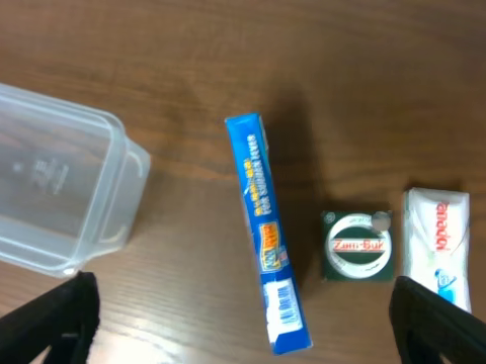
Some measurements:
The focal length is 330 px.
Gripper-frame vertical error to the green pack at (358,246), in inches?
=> 4.2 down
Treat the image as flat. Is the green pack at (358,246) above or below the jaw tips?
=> above
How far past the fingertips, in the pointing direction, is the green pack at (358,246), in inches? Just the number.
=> 6.8
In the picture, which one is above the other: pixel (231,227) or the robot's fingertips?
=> pixel (231,227)
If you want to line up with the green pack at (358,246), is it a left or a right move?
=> right
